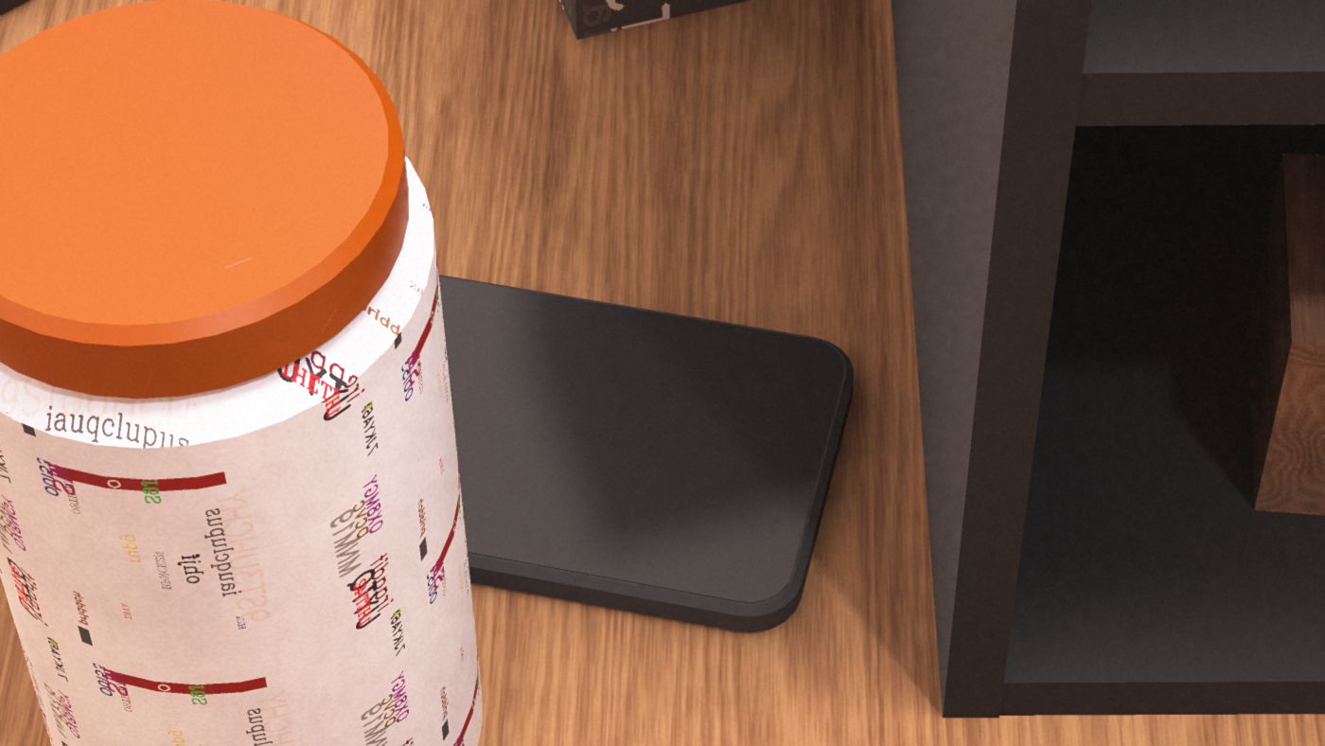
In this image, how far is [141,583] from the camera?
0.434 meters

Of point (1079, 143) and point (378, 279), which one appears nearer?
point (378, 279)

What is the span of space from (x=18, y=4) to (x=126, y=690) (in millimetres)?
248

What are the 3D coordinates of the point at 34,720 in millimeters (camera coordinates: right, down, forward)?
(-114, 63, 534)

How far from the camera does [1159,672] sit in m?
0.526

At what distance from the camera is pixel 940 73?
20.80 inches

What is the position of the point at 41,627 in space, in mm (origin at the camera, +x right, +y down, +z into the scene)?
(-97, 40, 459)

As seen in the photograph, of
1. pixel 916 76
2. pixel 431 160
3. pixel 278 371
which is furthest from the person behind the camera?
pixel 431 160

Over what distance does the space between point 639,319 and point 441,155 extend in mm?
70

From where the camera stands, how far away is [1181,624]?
1.747ft

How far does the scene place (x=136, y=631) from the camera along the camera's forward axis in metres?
0.444

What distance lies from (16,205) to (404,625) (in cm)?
9.7

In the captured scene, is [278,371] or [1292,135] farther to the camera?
[1292,135]

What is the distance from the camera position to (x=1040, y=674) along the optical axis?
526 millimetres

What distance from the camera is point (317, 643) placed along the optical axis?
452 mm

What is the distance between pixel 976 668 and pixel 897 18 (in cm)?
17.6

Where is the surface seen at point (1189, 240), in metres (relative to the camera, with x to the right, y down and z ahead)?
(0.107, -0.027, 0.595)

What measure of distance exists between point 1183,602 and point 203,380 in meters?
0.209

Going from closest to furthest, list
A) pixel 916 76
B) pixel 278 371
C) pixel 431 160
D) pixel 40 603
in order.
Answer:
pixel 278 371 < pixel 40 603 < pixel 916 76 < pixel 431 160

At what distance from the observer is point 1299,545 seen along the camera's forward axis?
544mm

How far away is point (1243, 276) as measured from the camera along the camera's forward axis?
0.589 meters

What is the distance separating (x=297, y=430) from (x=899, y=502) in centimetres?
17.9
